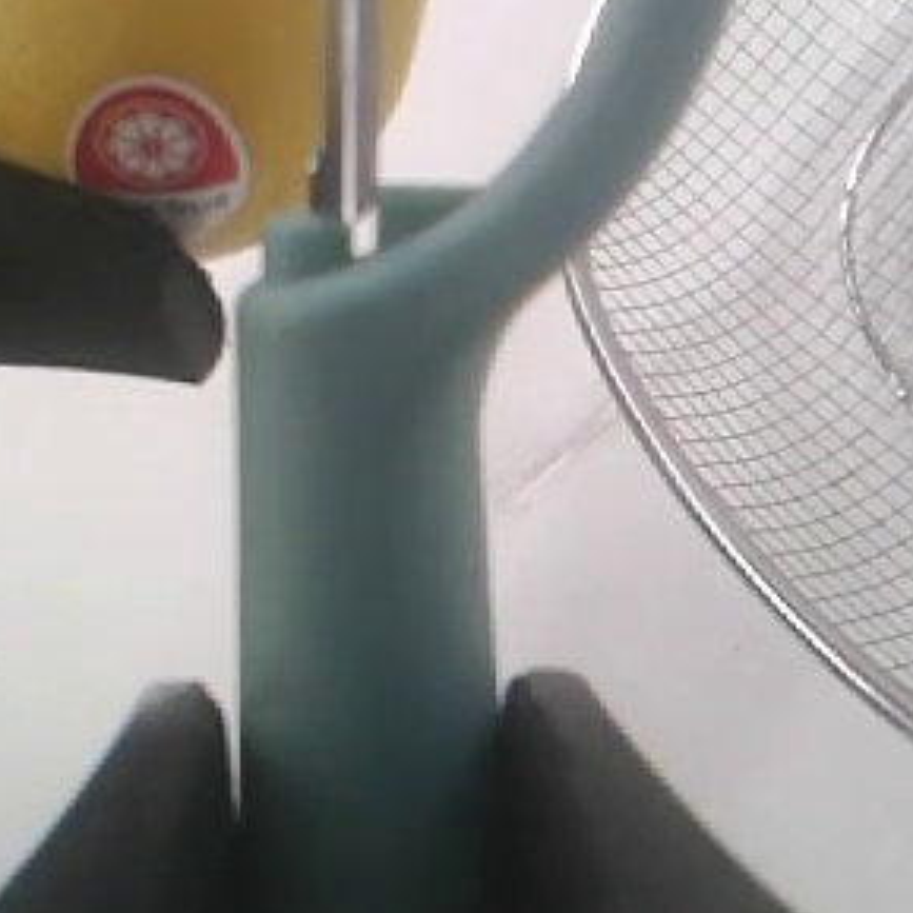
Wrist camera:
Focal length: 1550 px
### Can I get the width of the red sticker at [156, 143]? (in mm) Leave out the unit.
18

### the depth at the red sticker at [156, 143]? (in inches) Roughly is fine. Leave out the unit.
6

